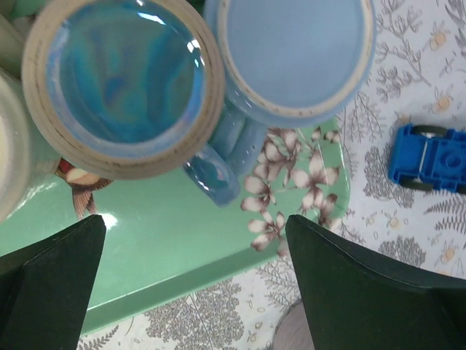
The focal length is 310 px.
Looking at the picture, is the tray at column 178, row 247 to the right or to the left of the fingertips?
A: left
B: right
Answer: A: left
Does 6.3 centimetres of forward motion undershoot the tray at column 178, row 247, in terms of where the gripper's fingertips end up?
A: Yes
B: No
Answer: B: No
